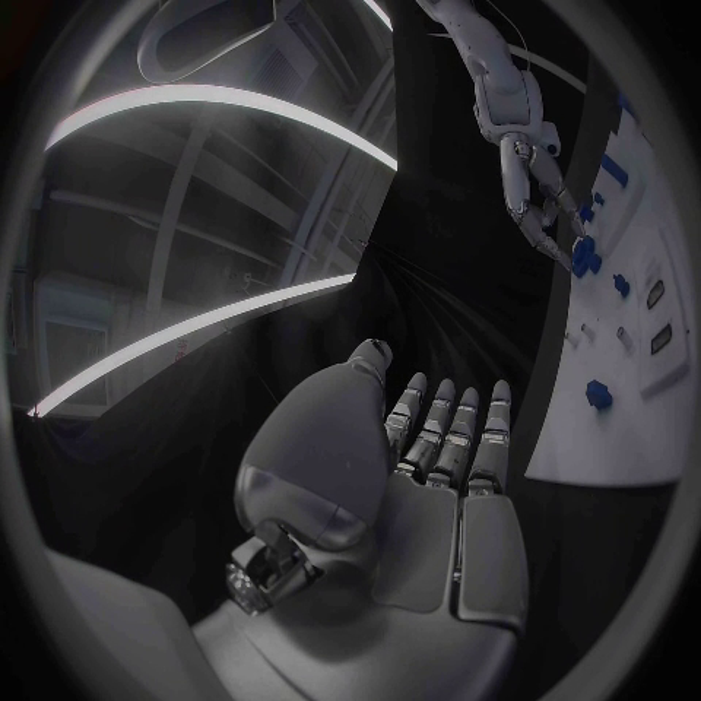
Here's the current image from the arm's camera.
The z-distance from the camera to the spot at 225,397 is 0.62 m.
The spot at 202,230 is at a depth of 1.55 m.
The straight-line distance between the spot at 213,212 and the spot at 275,181 is 0.79 m.
From where the picture was taken, the spot at 273,193 is about 2.01 m away.
Measured from the camera, the spot at 213,212 is 1.55 m away.
In the real scene, the spot at 225,384 and the spot at 259,203 are separated by 2.05 m, point to point.
Out of the spot at 225,384 and the spot at 259,203, the one further from the camera is the spot at 259,203.
